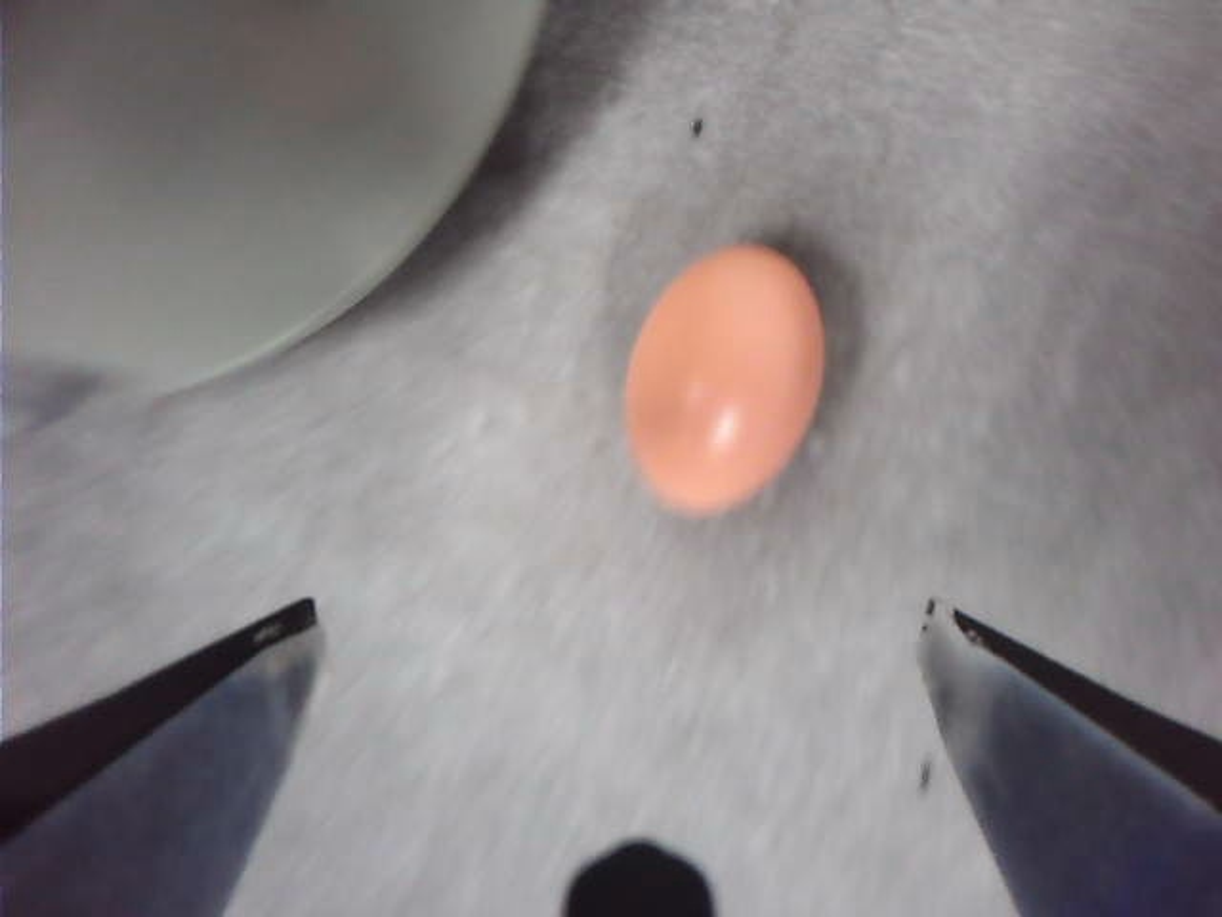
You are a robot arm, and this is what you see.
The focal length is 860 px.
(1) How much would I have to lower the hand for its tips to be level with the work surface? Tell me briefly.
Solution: I'd estimate 8.7 centimetres.
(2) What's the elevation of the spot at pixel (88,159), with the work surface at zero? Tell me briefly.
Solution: It's 11.2 centimetres up.
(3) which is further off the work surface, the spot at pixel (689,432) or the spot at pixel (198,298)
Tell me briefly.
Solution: The spot at pixel (198,298) is higher.
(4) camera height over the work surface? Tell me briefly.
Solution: The camera is at 21.8 centimetres.
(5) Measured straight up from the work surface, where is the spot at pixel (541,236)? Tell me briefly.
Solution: It's 0.0 centimetres up.
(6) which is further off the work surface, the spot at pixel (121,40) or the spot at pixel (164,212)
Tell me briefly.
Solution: It's the spot at pixel (121,40).
